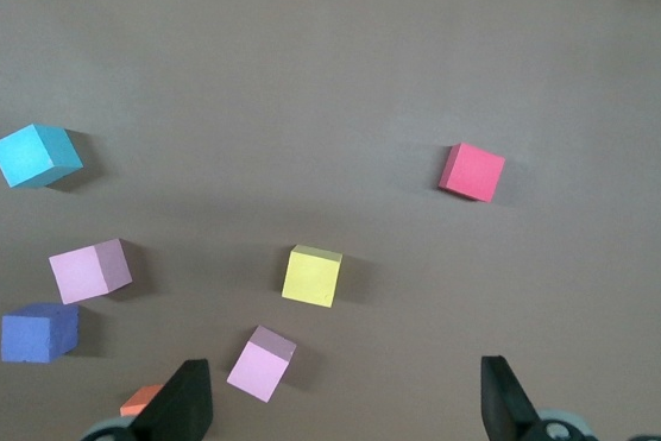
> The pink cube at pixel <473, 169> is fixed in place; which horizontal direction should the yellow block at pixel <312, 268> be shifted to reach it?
right
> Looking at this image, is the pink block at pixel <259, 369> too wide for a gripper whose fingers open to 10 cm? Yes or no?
no
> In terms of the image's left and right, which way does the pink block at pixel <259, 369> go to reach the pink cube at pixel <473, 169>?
right
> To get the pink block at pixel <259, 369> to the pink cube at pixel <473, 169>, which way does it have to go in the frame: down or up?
up
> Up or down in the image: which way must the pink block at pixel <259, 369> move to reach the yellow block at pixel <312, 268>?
up
